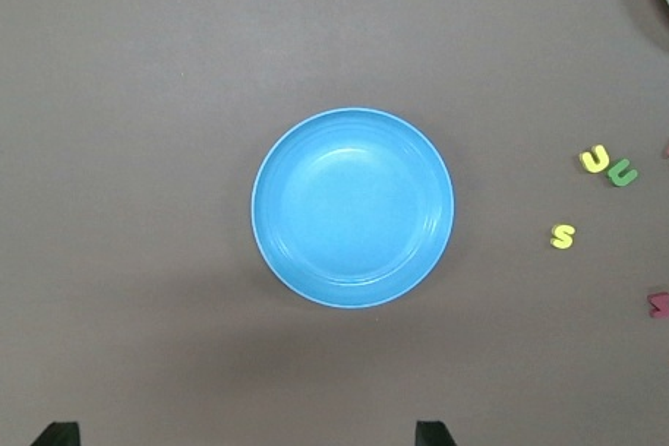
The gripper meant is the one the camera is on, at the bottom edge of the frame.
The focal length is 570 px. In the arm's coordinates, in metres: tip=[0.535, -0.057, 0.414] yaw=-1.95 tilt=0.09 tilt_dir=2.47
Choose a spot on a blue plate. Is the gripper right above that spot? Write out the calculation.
Blue plate: pixel (354, 190)
Going straight down, the gripper lands at: (285, 211)
Error right in the picture ≈ 0.070 m
Error up in the picture ≈ 0.018 m
Picture right, in the arm's axes = (cos(yaw), sin(yaw)) = (cos(-1.95), sin(-1.95)) = (-0.370, -0.929)
Picture up, in the arm's axes = (-sin(yaw), cos(yaw)) = (0.929, -0.370)
Move = error right × picture right + error up × picture up = 0.070 × (-0.370, -0.929) + 0.018 × (0.929, -0.370) = (-0.009, -0.072) m
Target = tip + move = (0.535, -0.057) + (-0.009, -0.072) = (0.526, -0.129) m
Length of the move = √((-0.009)² + (-0.072)²) = 0.073 m
Lined up (within 0.02 m)? 0.073 ≥ 0.02, so no
